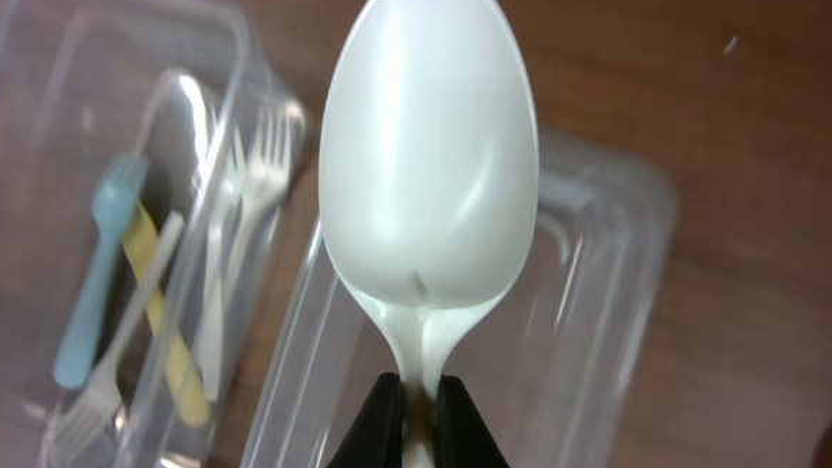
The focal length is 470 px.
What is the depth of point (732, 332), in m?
0.261
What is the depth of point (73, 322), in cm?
29.6
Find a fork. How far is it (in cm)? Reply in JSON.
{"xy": [118, 191], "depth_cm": 28.7}
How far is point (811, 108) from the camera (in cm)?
26.4
